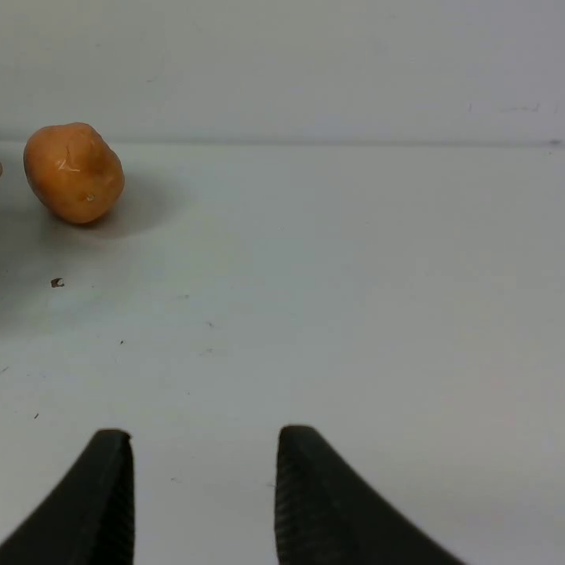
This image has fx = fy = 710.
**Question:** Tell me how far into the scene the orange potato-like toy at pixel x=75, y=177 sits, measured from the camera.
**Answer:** Around 44.5 centimeters

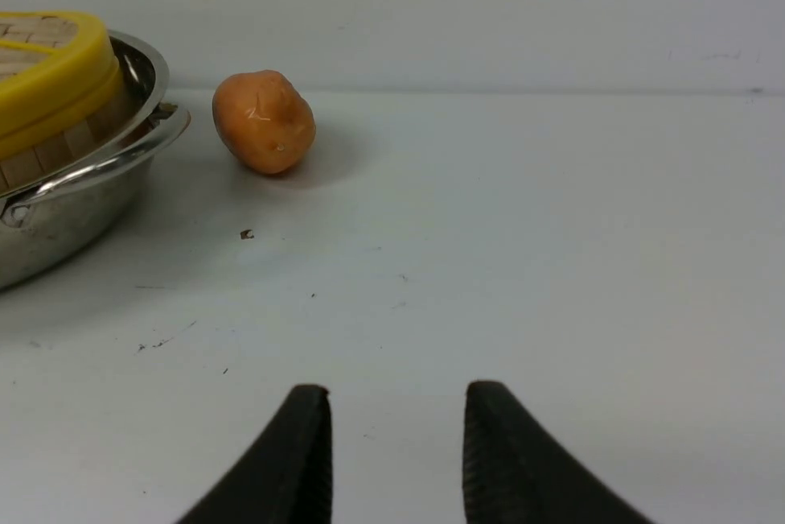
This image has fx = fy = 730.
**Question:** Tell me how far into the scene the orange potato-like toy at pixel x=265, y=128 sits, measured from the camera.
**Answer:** Around 44.5 centimeters

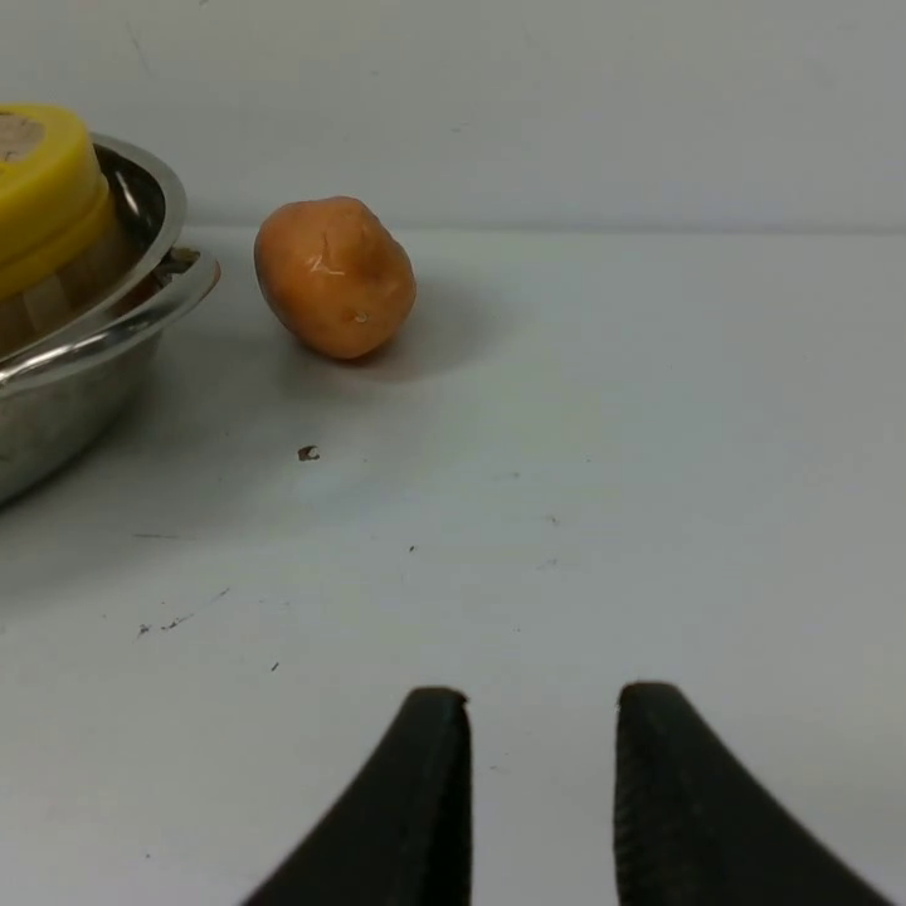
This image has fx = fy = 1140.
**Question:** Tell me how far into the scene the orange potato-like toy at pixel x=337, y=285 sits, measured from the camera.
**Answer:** Around 44.5 centimeters

